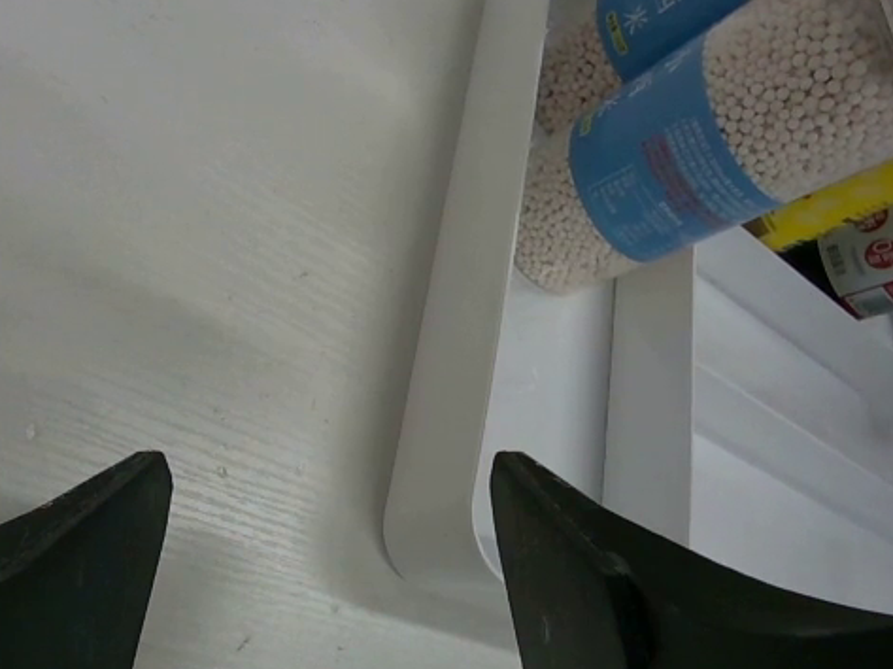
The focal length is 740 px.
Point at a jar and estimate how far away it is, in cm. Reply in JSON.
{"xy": [837, 72], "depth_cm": 18.4}
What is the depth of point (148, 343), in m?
0.199
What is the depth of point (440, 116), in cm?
28.5
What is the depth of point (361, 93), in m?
0.265
